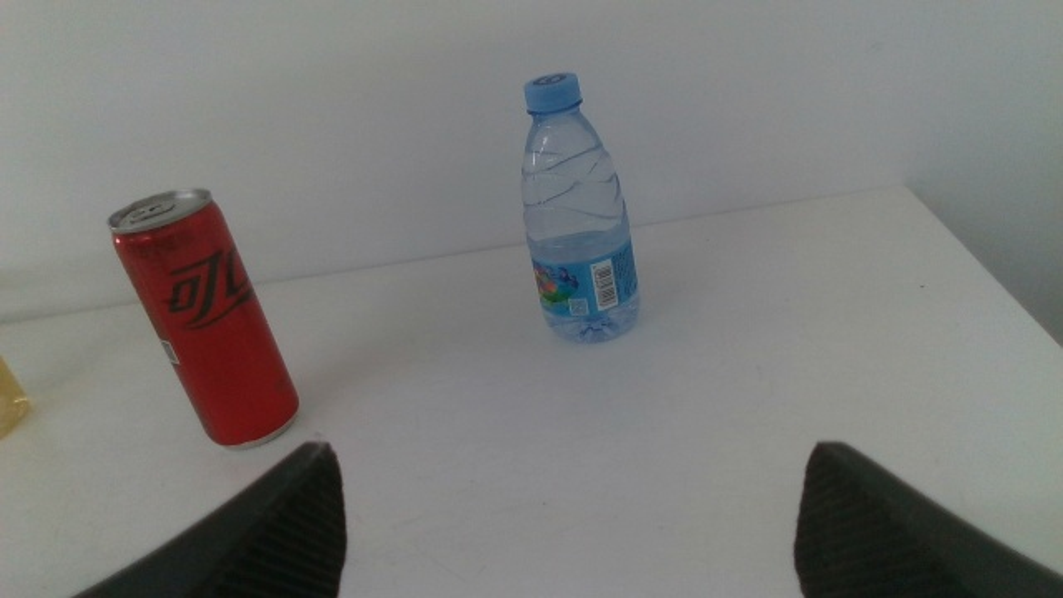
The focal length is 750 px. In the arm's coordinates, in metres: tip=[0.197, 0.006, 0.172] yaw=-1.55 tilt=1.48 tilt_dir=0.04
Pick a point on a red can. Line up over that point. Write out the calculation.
Red can: at (201, 316)
Going straight down, the gripper lands: below the picture
Gap right in the picture ~ -0.201 m
Gap up in the picture ~ 0.270 m
Picture right, in the arm's axes = (cos(yaw), sin(yaw)) = (cos(-1.55), sin(-1.55)) = (0.021, -1.000)
Picture up, in the arm's axes = (-sin(yaw), cos(yaw)) = (1.000, 0.021)
Move = gap right * picture right + gap up * picture up = -0.201 * (0.021, -1.000) + 0.270 * (1.000, 0.021) = (0.266, 0.207) m
Target = tip + move = (0.197, 0.006) + (0.266, 0.207) = (0.463, 0.213) m
Distance to move = sqrt(0.266**2 + 0.207**2) = 0.337 m
Lined up to begin with (within 0.02 m)? 0.337 >= 0.02, so no
